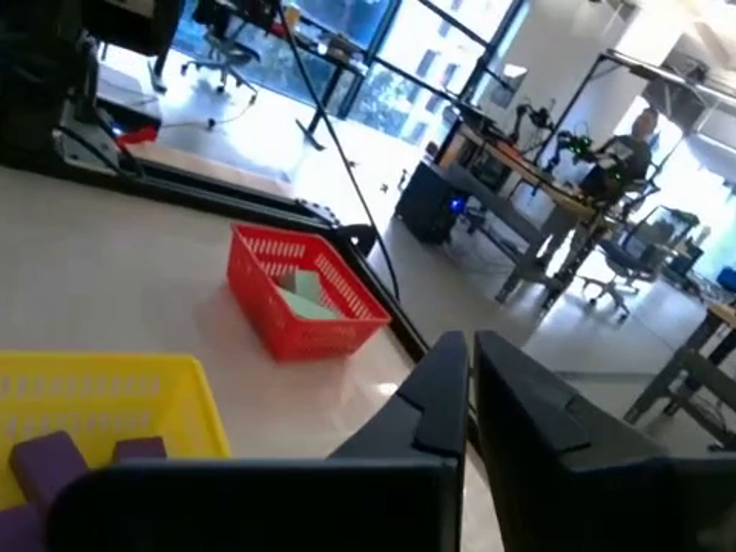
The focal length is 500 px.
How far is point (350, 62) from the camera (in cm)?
432.0
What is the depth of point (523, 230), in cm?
356.8
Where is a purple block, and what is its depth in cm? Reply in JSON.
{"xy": [48, 465], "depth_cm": 24.7}
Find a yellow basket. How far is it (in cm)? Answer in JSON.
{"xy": [109, 397], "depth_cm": 28.4}
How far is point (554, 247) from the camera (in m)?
3.613
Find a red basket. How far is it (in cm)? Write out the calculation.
Location: (270, 252)
Opposite edges: (239, 225), (347, 354)
Apparent size = √((347 - 239)² + (354 - 225)²) = 168 px
True size ≈ 16.8 cm
Depth = focal length × true size / apparent size = 500 × 16.8 / 168 = 50.0 cm
